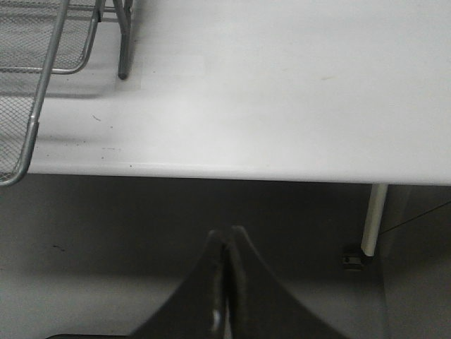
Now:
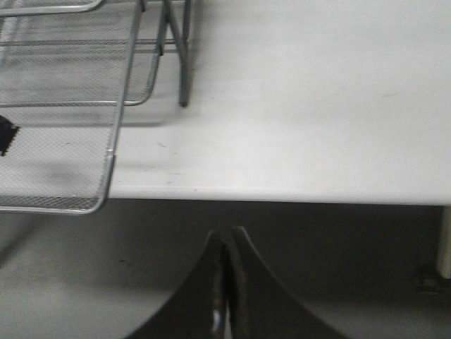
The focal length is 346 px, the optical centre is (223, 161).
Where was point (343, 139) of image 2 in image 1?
[281, 120]
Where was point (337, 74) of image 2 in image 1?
[278, 57]
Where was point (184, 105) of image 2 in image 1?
[124, 78]
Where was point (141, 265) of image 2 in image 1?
[75, 251]
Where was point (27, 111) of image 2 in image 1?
out of view
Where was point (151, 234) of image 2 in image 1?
[88, 218]
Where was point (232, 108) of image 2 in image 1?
[173, 84]
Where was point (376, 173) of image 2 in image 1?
[310, 153]
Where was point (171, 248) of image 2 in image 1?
[109, 233]
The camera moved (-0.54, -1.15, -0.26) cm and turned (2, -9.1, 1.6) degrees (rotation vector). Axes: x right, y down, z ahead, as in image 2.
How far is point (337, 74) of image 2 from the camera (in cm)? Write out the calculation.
Same point in image 1: (278, 57)
Lens distortion: small
With the camera's turn undone = (278, 57) rotated by (-2, 9.1, -1.6) degrees = (333, 64)
Disparity in y = 64 - 74 = -10 px
Pixels from centre = 64 - 161 = -97 px
Depth = (focal length * move down - pixels from centre * move ahead) / disparity = (346 * (-1.15) - (-97) * (-0.26)) / (-10) = (-397.9 - 25.22) / (-10) = -423.12 / (-10) = 42.3 cm
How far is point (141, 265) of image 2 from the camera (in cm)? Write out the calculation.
Same point in image 1: (75, 251)
Lens distortion: small
With the camera's turn undone = (75, 251) rotated by (-2, 9.1, -1.6) degrees = (138, 262)
Disparity in x = 138 - 141 = -3 px, too small to triangulate
Depth: about 111.4 cm
